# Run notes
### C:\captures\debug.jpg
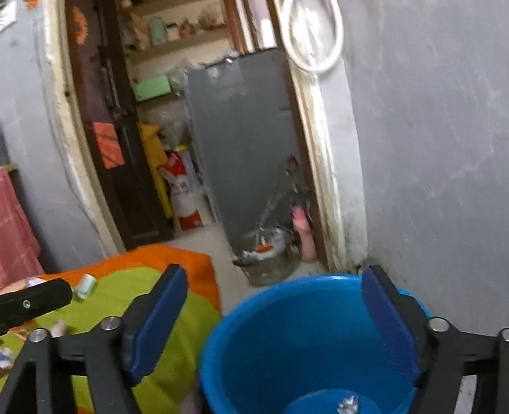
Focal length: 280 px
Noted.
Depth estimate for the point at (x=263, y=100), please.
1083 mm
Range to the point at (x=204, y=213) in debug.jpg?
1713 mm
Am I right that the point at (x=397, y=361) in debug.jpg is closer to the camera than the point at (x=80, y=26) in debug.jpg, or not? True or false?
true
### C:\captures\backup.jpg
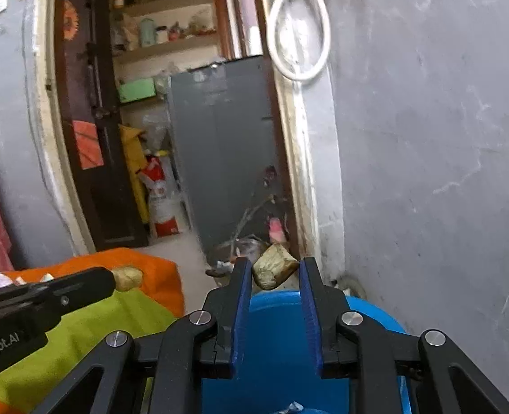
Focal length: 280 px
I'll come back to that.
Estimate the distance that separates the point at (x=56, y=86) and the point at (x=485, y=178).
1048 mm
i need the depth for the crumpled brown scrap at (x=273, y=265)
118 mm
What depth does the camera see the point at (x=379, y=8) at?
426 mm
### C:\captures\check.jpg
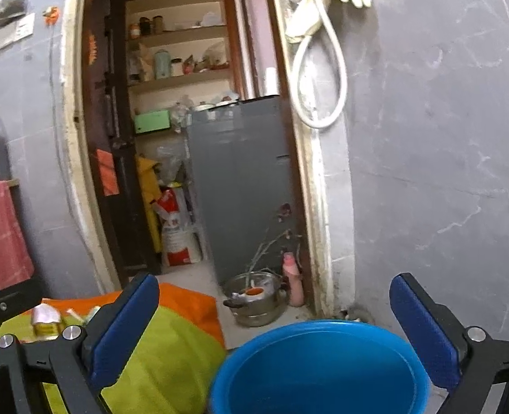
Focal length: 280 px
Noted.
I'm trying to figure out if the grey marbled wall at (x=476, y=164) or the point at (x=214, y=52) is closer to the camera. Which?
the grey marbled wall at (x=476, y=164)
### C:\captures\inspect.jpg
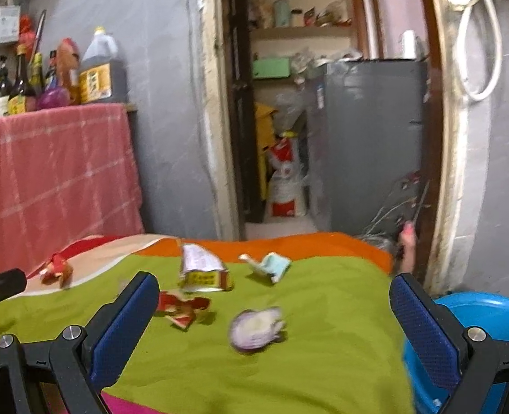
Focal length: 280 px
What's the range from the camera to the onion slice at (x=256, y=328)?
212 mm
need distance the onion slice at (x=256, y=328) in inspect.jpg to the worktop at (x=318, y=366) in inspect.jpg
62 mm
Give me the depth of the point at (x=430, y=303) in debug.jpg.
611 mm
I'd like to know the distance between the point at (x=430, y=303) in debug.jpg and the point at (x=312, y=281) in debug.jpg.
478 mm
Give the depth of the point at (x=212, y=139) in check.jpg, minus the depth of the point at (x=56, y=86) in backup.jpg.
500 mm
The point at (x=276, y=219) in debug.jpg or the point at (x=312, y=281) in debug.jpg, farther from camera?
the point at (x=276, y=219) in debug.jpg
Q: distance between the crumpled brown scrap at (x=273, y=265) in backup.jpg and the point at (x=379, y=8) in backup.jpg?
596 mm
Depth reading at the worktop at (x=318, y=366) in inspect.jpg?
170 mm
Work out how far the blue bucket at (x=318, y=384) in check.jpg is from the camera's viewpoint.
407 mm
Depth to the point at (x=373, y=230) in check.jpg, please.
779 mm
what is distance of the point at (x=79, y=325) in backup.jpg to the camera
199 mm
